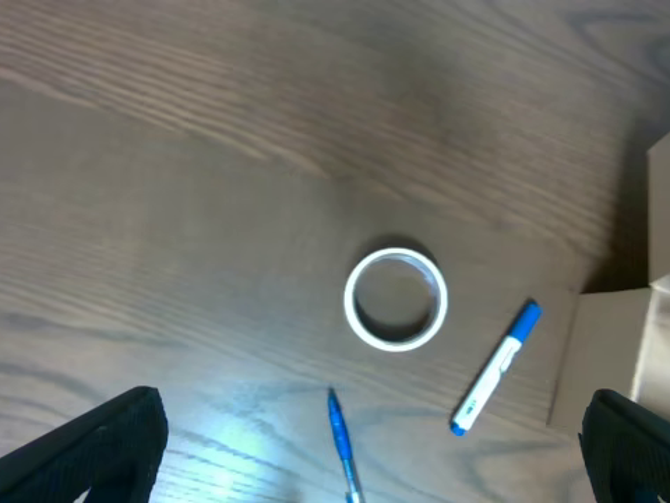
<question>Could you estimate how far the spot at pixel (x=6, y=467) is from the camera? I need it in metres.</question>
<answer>0.065 metres.</answer>
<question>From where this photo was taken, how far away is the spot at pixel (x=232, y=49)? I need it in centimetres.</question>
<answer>44.4 centimetres.</answer>
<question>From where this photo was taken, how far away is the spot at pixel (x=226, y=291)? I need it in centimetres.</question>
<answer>41.4 centimetres.</answer>
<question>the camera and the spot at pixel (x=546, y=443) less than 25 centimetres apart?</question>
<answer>No.</answer>
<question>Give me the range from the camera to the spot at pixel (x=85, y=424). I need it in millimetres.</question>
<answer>78 millimetres.</answer>
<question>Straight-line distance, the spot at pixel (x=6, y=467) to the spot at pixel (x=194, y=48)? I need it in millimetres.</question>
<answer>447 millimetres.</answer>
